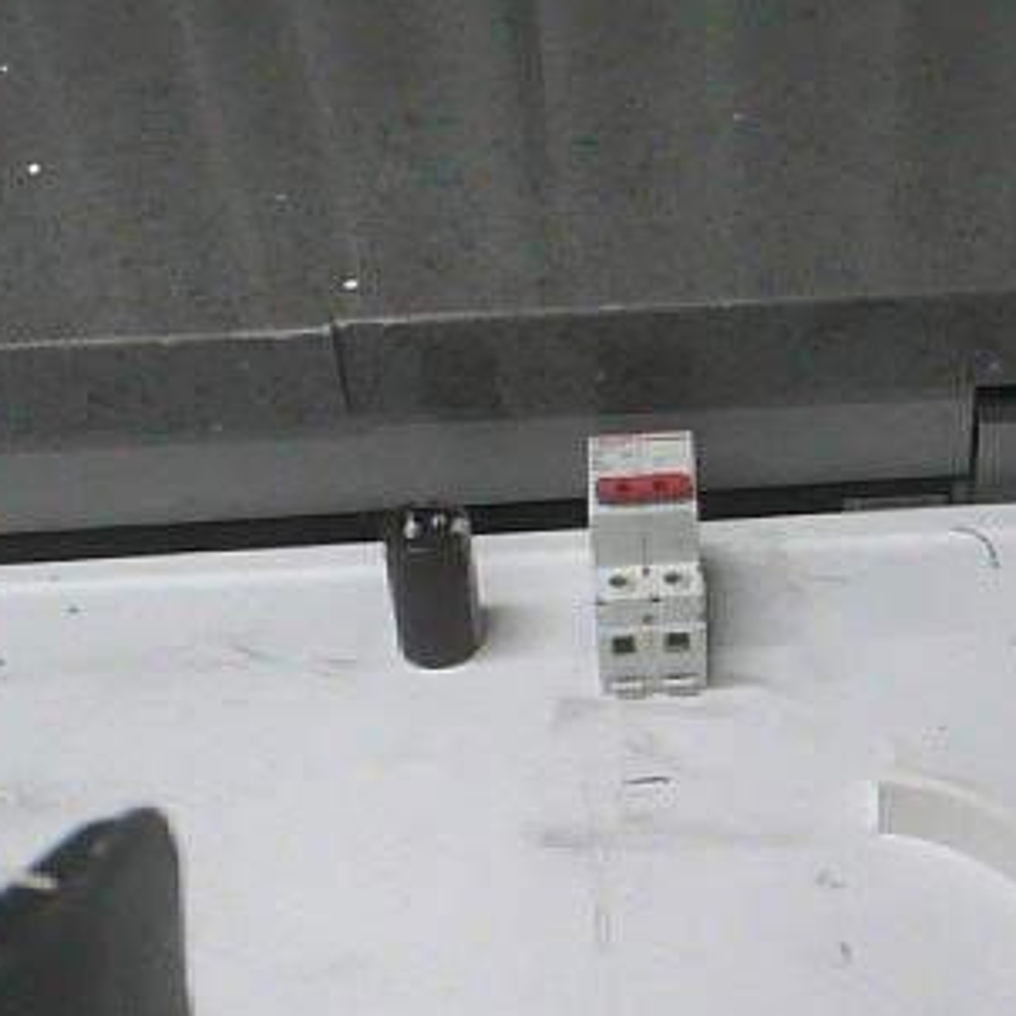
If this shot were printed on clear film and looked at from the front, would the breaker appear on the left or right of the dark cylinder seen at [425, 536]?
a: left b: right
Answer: b: right
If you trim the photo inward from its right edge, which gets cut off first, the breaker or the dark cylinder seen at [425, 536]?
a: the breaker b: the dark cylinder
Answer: a: the breaker
